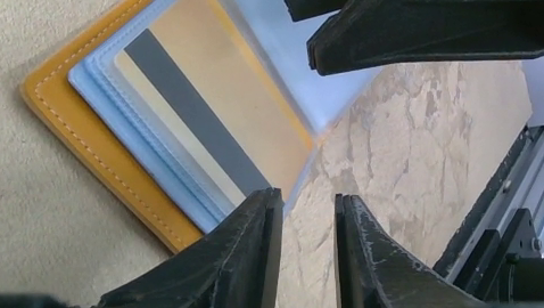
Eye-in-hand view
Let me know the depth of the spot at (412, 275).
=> 8.3 centimeters
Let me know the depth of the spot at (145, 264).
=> 16.8 centimeters
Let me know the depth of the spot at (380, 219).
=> 27.7 centimeters
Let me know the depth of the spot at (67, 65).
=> 14.8 centimeters
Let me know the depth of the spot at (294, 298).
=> 21.9 centimeters
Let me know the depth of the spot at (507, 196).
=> 44.4 centimeters
